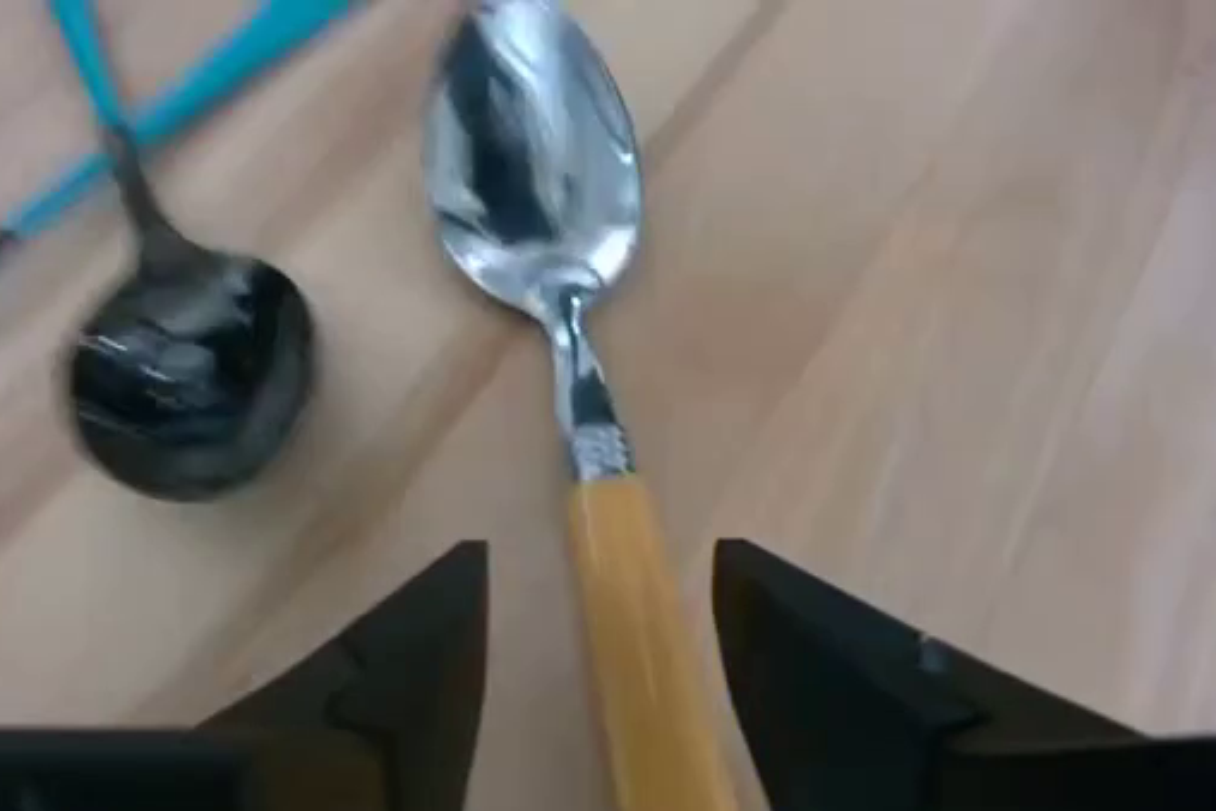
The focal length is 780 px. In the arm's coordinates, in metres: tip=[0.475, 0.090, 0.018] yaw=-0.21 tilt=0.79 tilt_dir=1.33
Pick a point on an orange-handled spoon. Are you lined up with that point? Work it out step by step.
Orange-handled spoon: pixel (579, 433)
Spot straight below the gripper: (589, 588)
Offset right in the image ≈ -0.001 m
Offset up in the image ≈ 0.026 m
Image right, in the arm's axes = (cos(yaw), sin(yaw)) = (cos(-0.21), sin(-0.21)) = (0.978, -0.208)
Image up, in the arm's axes = (-sin(yaw), cos(yaw)) = (0.208, 0.978)
Move = offset right * image right + offset up * image up = -0.001 * (0.978, -0.208) + 0.026 * (0.208, 0.978) = (0.004, 0.026) m
Goal = tip + move = (0.475, 0.090) + (0.004, 0.026) = (0.479, 0.116) m
Length of the move = sqrt(0.004^2 + 0.026^2) = 0.026 m
Lined up (within 0.02 m)? 0.026 >= 0.02, so no
